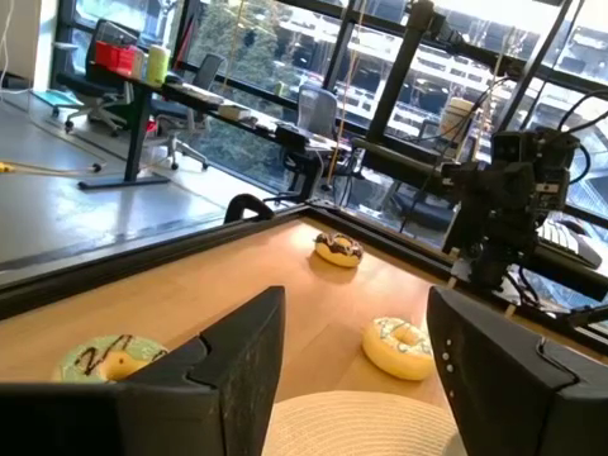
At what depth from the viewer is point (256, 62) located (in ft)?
10.050

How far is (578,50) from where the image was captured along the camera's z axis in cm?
233.2

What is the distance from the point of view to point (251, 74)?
10.135 ft

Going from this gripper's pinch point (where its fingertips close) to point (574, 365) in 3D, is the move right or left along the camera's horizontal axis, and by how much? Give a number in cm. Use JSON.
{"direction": "right", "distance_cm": 2.8}

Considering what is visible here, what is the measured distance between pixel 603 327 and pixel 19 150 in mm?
3164

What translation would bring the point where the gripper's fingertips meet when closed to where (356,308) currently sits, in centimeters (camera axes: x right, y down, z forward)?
(5.4, 8.5, 42.3)

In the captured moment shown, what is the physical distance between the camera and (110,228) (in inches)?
86.15

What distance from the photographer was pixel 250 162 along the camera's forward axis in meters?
3.271

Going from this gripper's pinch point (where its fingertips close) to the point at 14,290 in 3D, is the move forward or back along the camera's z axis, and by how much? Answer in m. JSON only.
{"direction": "forward", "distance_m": 0.232}

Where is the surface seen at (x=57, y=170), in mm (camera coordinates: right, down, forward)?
(-1519, -356, 2592)

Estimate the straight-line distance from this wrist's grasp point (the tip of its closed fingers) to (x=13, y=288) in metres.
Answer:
0.345

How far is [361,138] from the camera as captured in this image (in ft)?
3.899

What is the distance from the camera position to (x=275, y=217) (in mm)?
721

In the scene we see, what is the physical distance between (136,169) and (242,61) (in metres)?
1.170

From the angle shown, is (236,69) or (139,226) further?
(236,69)

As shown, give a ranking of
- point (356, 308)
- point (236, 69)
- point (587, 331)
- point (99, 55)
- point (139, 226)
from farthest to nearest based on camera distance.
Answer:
point (236, 69), point (139, 226), point (99, 55), point (587, 331), point (356, 308)

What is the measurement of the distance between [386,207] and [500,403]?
2254 mm

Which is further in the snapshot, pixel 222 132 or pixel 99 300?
pixel 222 132

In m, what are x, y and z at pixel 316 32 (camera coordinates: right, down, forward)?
(0.088, -1.374, 2.878)

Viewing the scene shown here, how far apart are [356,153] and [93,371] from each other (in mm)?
1061

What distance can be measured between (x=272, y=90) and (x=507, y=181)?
8.988 ft

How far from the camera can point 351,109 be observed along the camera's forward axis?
113.17 inches

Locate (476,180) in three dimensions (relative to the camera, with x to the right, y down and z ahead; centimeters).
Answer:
(25.1, -6.9, 58.2)

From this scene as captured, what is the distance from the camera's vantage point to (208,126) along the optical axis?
129.39 inches

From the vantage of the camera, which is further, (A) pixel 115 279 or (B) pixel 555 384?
(A) pixel 115 279

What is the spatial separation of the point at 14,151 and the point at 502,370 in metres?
3.220

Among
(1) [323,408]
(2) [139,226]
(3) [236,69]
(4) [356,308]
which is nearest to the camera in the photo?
(1) [323,408]
